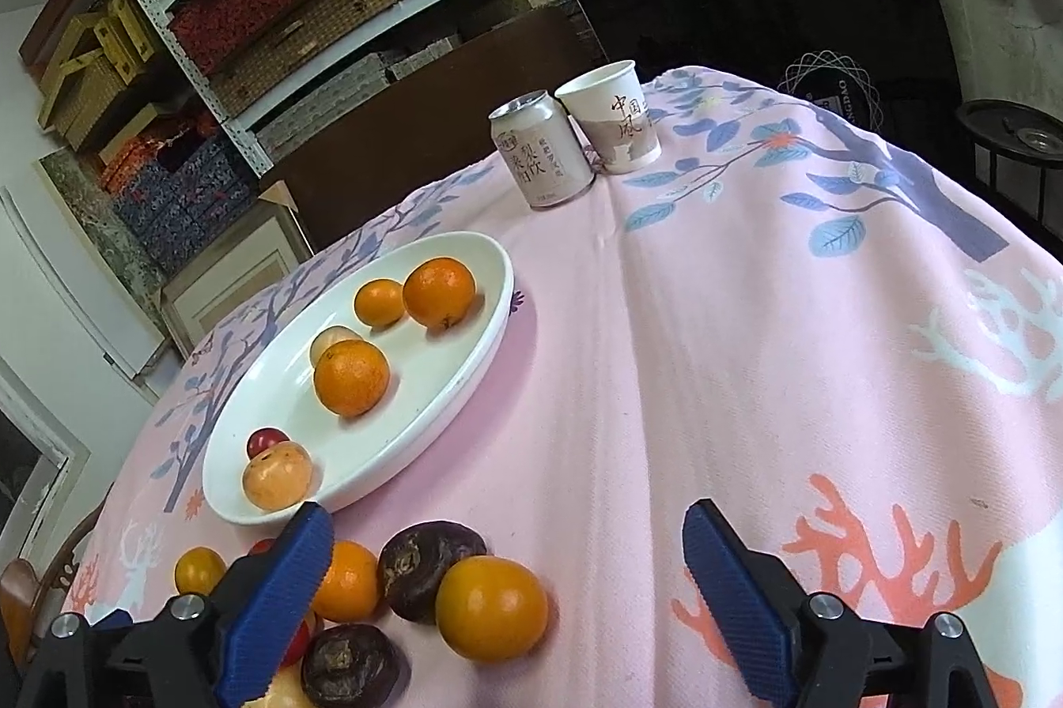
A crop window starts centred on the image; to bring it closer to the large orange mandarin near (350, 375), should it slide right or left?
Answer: Left
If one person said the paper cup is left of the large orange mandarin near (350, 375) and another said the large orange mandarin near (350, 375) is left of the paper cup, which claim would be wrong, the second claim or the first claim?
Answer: The first claim
